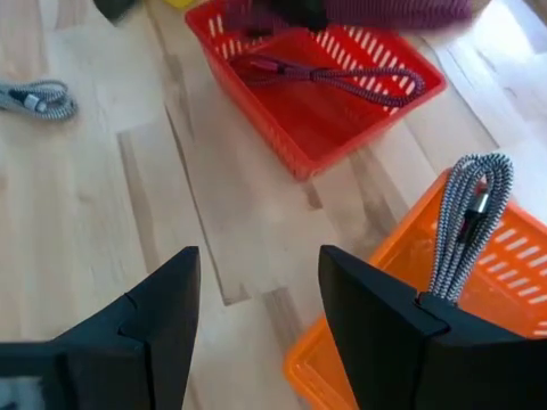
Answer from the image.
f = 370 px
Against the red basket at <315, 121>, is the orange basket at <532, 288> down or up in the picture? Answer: Down
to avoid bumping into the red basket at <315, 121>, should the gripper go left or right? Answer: Left
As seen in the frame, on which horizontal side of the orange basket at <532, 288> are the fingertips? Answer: Left
